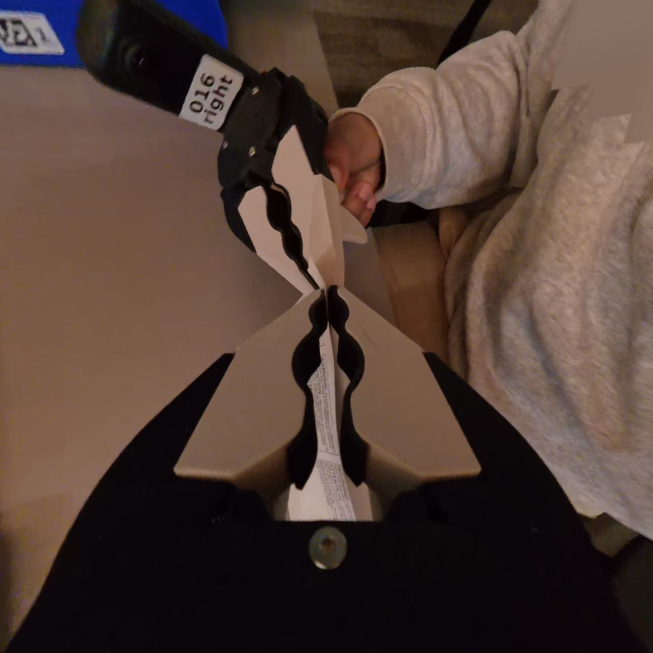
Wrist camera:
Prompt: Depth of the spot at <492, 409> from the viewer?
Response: Approx. 7.8cm.

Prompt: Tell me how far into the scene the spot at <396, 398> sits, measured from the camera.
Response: Approx. 8.2cm.

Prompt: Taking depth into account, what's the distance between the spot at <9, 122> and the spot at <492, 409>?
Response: Approx. 39.7cm.

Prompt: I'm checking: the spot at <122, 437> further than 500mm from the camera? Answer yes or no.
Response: No.

